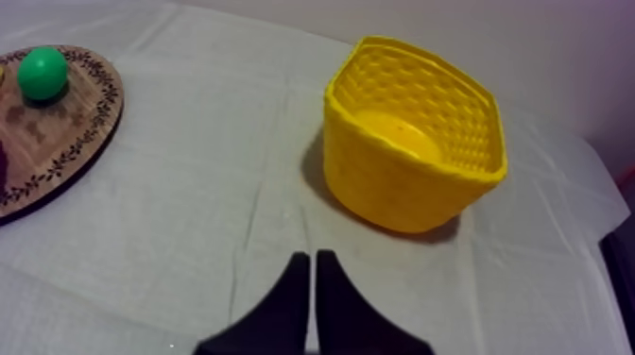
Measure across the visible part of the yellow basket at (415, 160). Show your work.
Actual size ≈ 16.1 cm
Edges: (327, 88), (484, 193)
Size in pixels = √((484 − 327)² + (193 − 88)²) = 189 px
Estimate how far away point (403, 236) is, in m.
0.356
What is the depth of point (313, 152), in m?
0.398
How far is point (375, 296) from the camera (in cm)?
30.0
